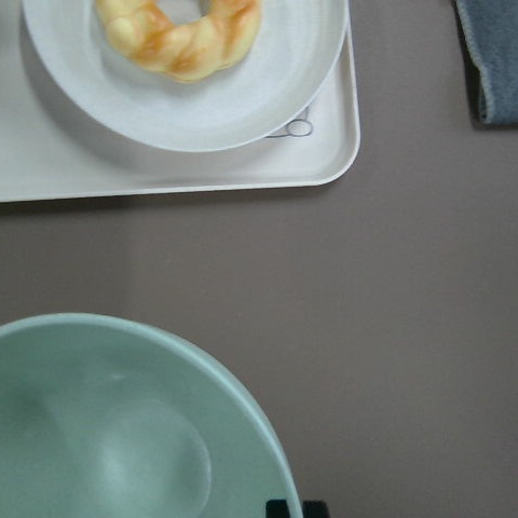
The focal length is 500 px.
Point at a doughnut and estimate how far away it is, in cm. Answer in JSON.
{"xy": [188, 51], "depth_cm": 29.6}
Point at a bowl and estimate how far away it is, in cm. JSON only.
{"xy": [228, 110], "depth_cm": 32.3}
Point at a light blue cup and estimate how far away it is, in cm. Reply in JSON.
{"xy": [60, 416], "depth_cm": 18.6}
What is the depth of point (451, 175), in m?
0.346
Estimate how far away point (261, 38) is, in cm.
32.8
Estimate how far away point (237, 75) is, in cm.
32.5
